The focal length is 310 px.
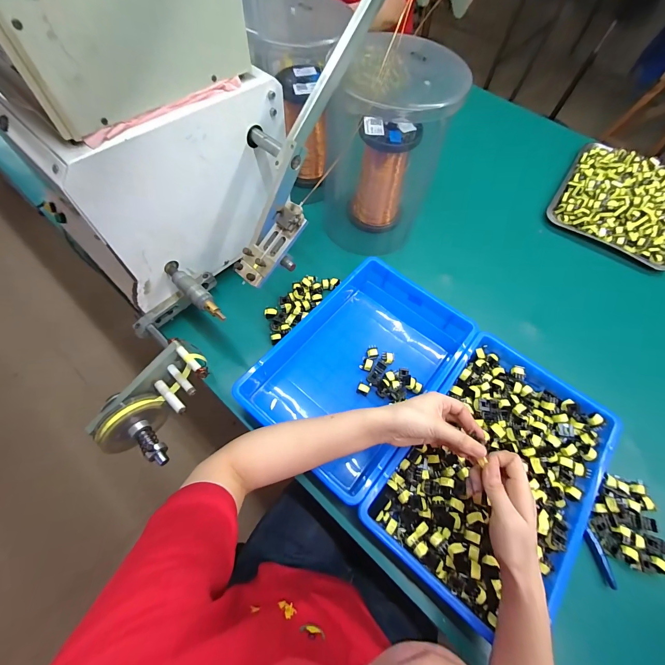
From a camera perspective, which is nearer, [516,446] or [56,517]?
[516,446]

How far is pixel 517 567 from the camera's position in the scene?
305 millimetres

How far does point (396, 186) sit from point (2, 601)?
1821mm

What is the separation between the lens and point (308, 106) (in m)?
0.413

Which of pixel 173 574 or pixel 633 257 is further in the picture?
pixel 633 257

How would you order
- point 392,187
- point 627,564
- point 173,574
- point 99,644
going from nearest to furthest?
point 99,644 → point 173,574 → point 627,564 → point 392,187

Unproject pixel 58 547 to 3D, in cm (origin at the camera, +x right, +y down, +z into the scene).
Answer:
(-104.6, 82.0, 116.7)

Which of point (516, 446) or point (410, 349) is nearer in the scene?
point (516, 446)

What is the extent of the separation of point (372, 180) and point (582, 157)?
0.616 m

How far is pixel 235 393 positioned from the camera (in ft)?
1.511

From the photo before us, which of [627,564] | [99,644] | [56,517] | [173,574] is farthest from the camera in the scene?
[56,517]

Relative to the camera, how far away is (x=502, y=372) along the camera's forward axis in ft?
1.707

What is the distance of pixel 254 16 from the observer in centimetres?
66.6

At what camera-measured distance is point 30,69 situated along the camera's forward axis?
0.886 ft

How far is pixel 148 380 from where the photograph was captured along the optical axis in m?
0.479

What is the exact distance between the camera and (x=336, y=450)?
38.1cm

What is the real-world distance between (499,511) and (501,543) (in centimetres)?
3.0

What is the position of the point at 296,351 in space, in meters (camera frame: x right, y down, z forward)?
(-0.065, 0.035, 0.548)

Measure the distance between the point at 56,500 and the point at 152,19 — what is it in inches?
61.39

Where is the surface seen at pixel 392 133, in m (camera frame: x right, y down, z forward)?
(0.107, -0.356, 0.547)

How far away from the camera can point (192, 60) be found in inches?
14.16

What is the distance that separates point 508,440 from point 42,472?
1563mm

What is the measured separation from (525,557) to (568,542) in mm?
148
